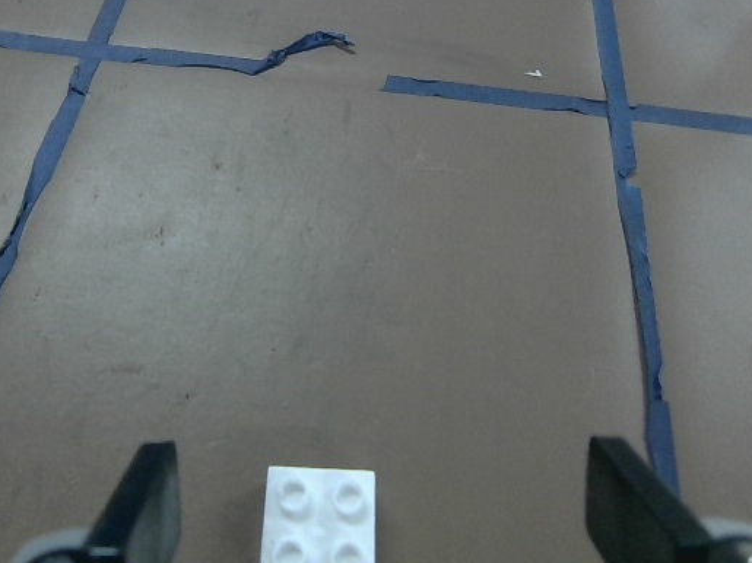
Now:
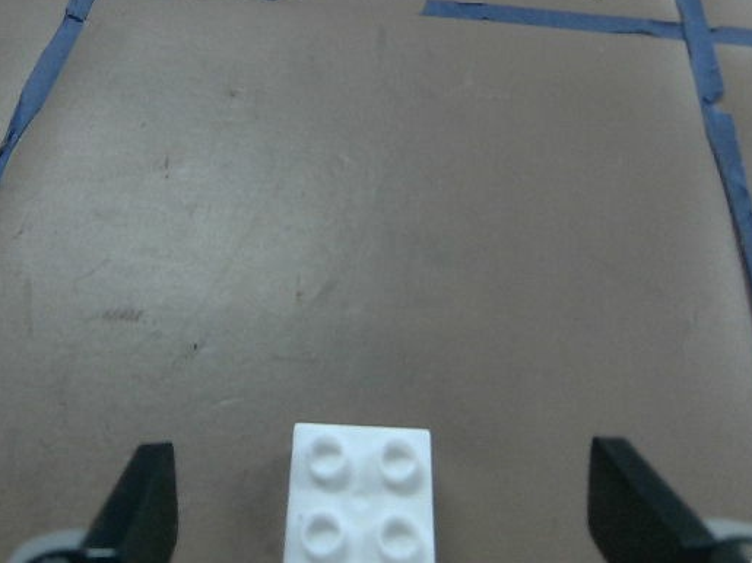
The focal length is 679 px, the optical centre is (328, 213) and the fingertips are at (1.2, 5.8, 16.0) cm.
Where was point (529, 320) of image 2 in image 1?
[461, 373]
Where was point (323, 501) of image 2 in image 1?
[290, 529]
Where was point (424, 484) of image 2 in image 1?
[368, 516]
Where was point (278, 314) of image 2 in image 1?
[256, 368]
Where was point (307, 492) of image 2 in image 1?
[277, 521]
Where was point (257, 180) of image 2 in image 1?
[239, 247]
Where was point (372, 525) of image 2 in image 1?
[328, 549]
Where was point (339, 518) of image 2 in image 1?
[302, 543]
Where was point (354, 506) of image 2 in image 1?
[314, 534]
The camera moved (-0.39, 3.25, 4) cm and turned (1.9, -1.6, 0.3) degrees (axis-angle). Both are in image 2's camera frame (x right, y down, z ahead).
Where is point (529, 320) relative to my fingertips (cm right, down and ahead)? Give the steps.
Same point in image 1: (461, 373)
Lens distortion: small
Corrected for the turn = (461, 373) rotated by (-1.9, 1.6, -0.3) degrees = (483, 397)
Parallax in y = 397 − 320 = 77 px
Pixels from centre = 397 − 213 = 184 px
Depth = (focal length × move down − pixels from centre × move ahead) / parallax = (679 × 3.25 − 184 × 4) / 77 = (2206.75 − 736) / 77 = 1470.75 / 77 = 19.1 cm
Right of the camera = (x − centre x) × depth / focal length = (529 − 328) × 19.1 / 679 = 5.7 cm
Down from the camera = (y − centre y) × depth / focal length = (320 − 213) × 19.1 / 679 = 3.0 cm
From the fingertips = (right, down, depth) − fingertips = (5.7, 3.0, 19.1) − (1.2, 5.8, 16.0) = (4.5, -2.8, 3.1) cm
Between the fingers? no
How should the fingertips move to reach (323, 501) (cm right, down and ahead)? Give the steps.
Same point in image 1: (290, 529)
Lens distortion: small
Corrected for the turn = (290, 529) rotated by (-1.9, 1.6, -0.3) degrees = (310, 557)
Parallax in y = 557 − 501 = 56 px
Pixels from centre = 557 − 213 = 344 px
Depth = (focal length × move down − pixels from centre × move ahead) / parallax = (679 × 3.25 − 344 × 4) / 56 = (2206.75 − 1376) / 56 = 830.75 / 56 = 14.8 cm
Right of the camera = (x − centre x) × depth / focal length = (323 − 328) × 14.8 / 679 = -0.1 cm
Down from the camera = (y − centre y) × depth / focal length = (501 − 213) × 14.8 / 679 = 6.3 cm
From the fingertips = (right, down, depth) − fingertips = (-0.1, 6.3, 14.8) − (1.2, 5.8, 16.0) = (-1.3, 0.5, -1.2) cm
Between the fingers? yes
